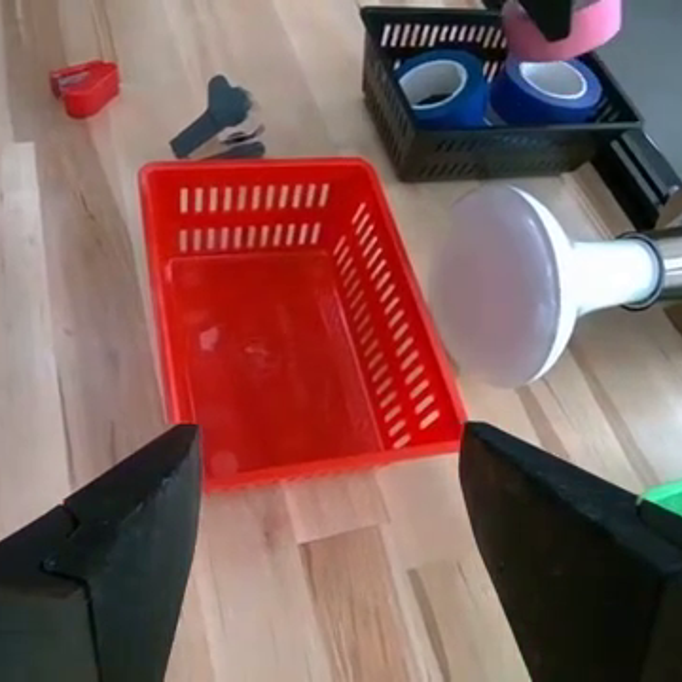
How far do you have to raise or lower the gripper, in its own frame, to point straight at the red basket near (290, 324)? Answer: Shift 4.7cm down.
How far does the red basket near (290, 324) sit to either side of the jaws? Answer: Looks like 0.7cm to the left.
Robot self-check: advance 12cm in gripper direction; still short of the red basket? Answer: Yes.
